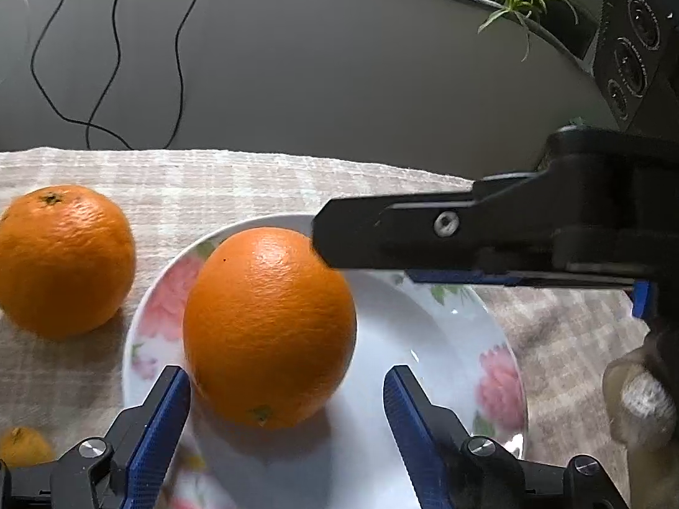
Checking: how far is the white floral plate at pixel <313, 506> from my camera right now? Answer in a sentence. The white floral plate at pixel <313, 506> appears at a camera distance of 12.7 centimeters.
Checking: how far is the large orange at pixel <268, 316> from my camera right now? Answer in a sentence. The large orange at pixel <268, 316> appears at a camera distance of 11.6 centimeters.
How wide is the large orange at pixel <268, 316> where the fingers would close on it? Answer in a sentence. The physical width of the large orange at pixel <268, 316> comes out to 6.0 centimeters.
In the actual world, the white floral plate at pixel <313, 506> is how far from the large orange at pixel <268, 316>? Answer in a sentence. The distance from the white floral plate at pixel <313, 506> to the large orange at pixel <268, 316> is 7.9 centimeters.
